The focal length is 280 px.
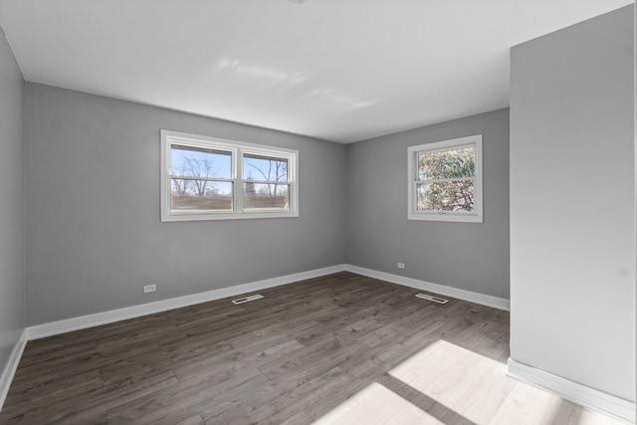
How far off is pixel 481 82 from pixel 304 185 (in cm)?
307

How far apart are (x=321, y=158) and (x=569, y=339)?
4266 millimetres

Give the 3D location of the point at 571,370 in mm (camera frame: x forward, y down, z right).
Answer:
(1962, 1091, 1746)

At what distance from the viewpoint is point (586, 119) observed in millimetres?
1899

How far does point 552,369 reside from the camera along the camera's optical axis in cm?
204

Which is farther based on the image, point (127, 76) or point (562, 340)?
point (127, 76)

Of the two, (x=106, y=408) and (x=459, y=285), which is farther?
(x=459, y=285)

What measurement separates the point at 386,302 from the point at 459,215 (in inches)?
64.7

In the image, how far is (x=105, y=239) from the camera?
327 centimetres

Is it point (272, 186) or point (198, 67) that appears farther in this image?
point (272, 186)

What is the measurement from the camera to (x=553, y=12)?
1827mm

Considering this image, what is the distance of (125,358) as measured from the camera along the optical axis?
98.8 inches

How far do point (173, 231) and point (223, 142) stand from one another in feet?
4.70

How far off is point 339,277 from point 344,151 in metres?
2.49

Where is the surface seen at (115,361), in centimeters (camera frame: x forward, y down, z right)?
(246, 129, -175)

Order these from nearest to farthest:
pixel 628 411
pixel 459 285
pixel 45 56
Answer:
pixel 628 411 → pixel 45 56 → pixel 459 285

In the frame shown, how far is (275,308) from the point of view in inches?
147

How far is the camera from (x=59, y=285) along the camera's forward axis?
300cm

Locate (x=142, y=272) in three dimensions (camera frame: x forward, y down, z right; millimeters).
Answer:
(3510, 736, -2166)

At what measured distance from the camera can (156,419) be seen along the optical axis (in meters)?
1.79

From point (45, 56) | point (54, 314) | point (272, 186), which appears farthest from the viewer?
point (272, 186)

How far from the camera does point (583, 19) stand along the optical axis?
6.22 feet

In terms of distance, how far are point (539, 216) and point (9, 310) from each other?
13.5 feet
